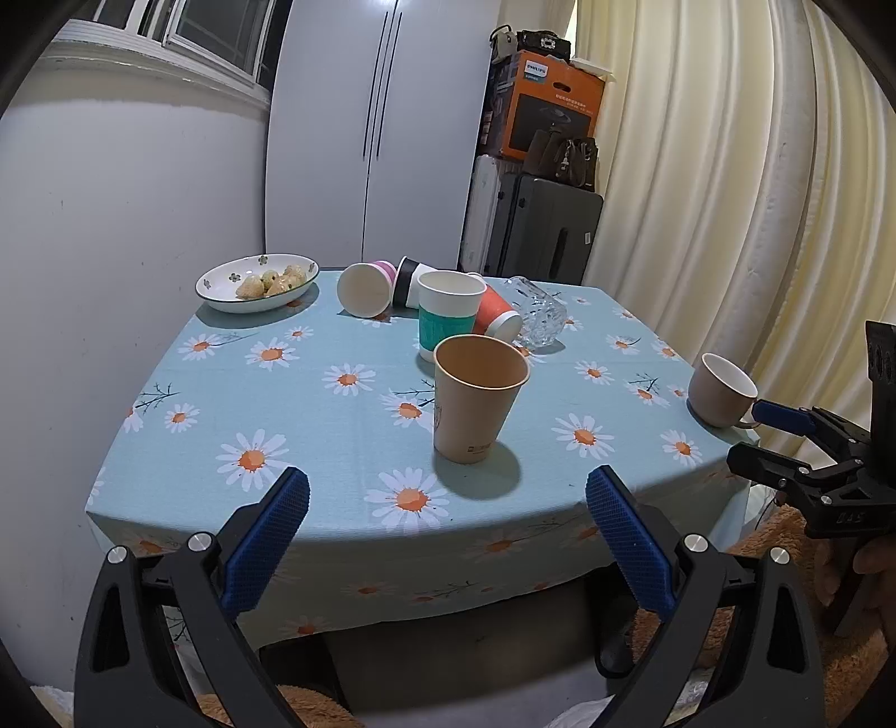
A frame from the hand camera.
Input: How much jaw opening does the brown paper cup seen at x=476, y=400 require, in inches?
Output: 2.3
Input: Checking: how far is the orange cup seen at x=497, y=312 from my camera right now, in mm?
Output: 414
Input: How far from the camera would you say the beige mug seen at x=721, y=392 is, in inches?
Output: 13.2
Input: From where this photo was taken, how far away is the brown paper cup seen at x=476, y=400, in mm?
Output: 235
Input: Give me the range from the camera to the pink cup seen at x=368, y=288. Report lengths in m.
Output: 0.447
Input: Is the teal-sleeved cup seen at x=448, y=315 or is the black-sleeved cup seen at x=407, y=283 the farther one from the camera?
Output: black-sleeved cup
